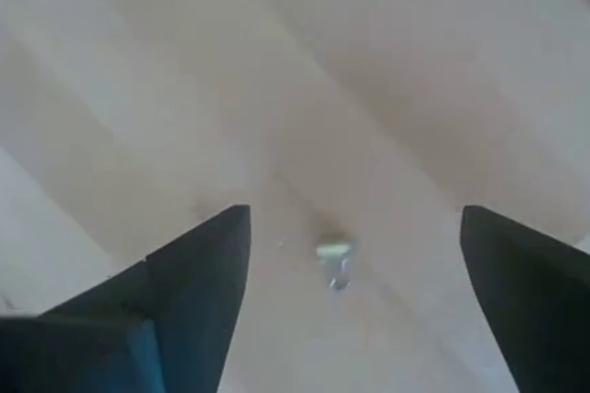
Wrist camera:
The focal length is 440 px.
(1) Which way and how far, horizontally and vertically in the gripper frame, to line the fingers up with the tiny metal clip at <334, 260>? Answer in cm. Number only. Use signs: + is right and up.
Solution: [-0.6, -6.1]
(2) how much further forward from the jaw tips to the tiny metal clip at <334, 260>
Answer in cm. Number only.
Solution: 7.5
